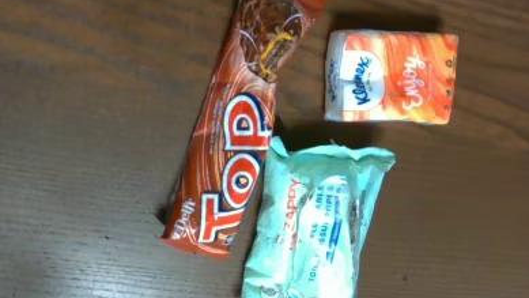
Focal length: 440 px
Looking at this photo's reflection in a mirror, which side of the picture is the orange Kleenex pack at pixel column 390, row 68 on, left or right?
Left
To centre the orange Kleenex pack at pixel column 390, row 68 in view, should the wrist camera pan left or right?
Right
